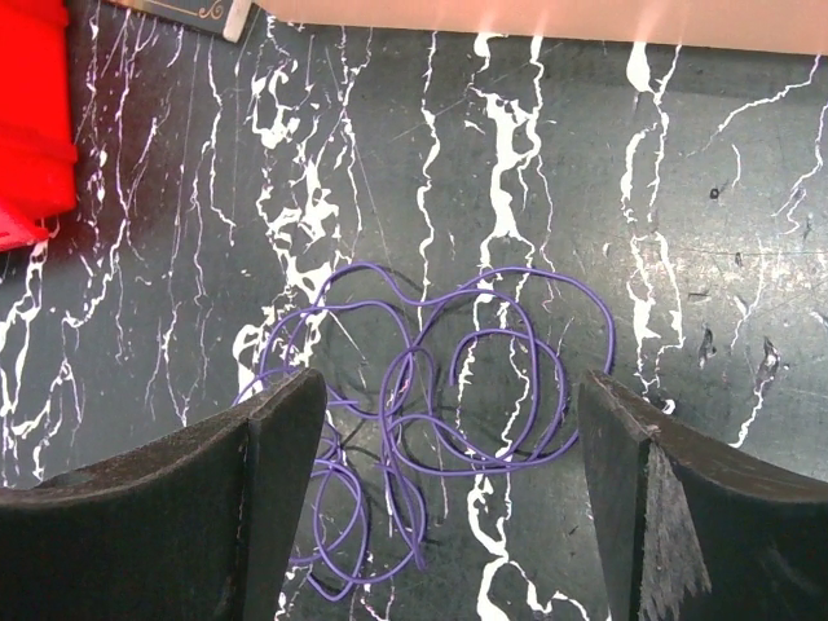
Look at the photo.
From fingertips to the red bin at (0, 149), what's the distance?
around 0.314 m
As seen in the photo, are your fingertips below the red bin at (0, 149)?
yes
